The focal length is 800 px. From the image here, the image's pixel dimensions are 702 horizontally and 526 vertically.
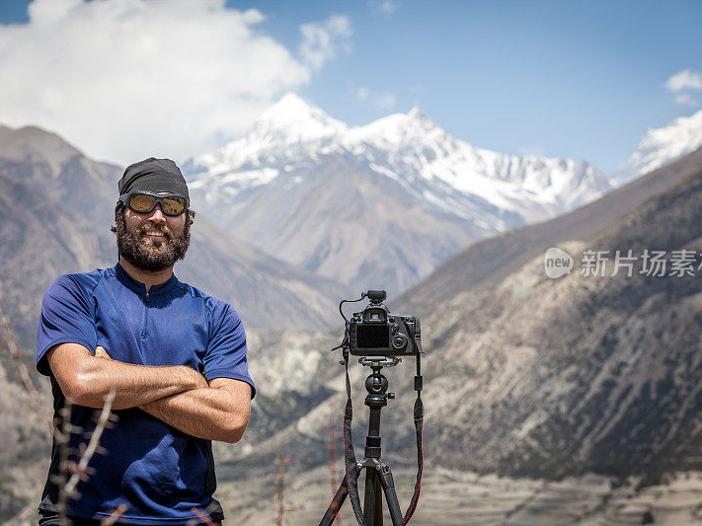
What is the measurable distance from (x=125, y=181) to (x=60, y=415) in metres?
1.41

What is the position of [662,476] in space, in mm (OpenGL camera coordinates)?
(22225, -15242, -57003)

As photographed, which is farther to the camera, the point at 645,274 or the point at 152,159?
the point at 645,274

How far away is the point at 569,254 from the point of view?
7918 cm

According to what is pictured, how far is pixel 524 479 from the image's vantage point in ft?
215

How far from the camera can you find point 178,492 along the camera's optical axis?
12.0 ft

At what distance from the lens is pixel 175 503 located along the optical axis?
365 cm

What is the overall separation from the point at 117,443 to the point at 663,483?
59.5 m

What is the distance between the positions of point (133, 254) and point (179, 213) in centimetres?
31

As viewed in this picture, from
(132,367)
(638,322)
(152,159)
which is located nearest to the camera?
(132,367)

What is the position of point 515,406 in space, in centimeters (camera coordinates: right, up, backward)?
(1496, -1299, -7263)

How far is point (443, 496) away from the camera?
65290 mm

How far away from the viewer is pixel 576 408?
6879 cm

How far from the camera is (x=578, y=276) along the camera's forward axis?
259 ft

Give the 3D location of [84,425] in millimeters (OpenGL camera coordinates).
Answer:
(-1208, -738, -3671)

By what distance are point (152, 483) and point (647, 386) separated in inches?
2687

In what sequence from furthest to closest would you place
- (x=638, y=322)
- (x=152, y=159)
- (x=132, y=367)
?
(x=638, y=322) → (x=152, y=159) → (x=132, y=367)

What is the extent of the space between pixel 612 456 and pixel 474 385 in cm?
1701

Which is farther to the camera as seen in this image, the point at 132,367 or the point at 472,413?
the point at 472,413

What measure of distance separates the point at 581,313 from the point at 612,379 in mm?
8535

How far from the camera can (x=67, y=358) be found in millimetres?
3614

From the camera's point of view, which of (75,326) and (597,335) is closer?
(75,326)

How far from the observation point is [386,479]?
4809 mm
